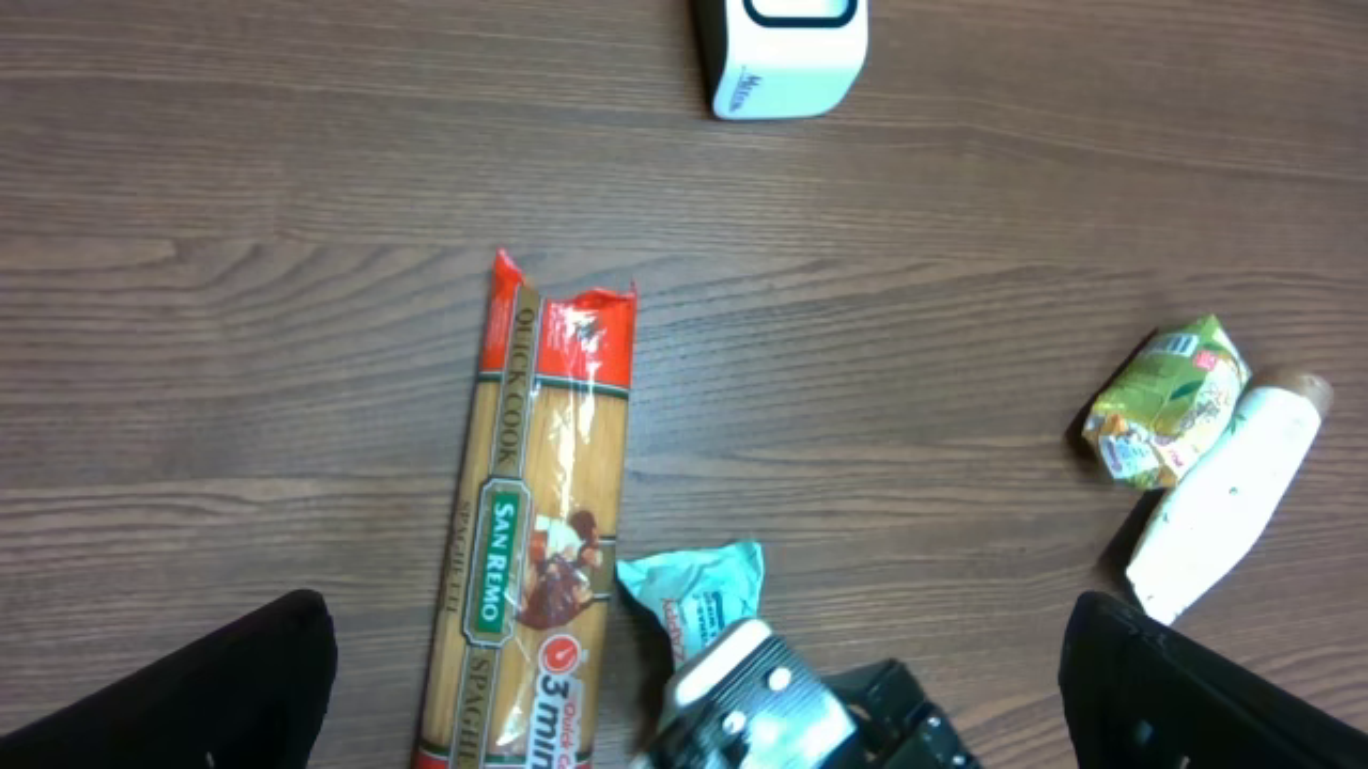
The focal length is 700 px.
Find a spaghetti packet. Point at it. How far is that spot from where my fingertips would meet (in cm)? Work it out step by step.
Where the fingertips would meet: pixel (680, 631), depth ≈ 9.5 cm
Spaghetti packet: pixel (509, 701), depth ≈ 32.5 cm
Ahead = object depth − fingertip depth = 32.5 − 9.5 = 23.0 cm
Right of the fingertips ≈ -8.3 cm
Down from the fingertips ≈ 11.5 cm
Straight-line distance = √(ahead² + right² + down²) = √(23.0² + (-8.3)² + 11.5²) = 27.0 cm
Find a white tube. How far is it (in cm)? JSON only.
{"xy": [1213, 511], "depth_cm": 44.7}
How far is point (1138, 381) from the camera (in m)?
0.467
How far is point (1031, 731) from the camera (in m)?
0.432
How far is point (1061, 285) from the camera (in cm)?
49.3
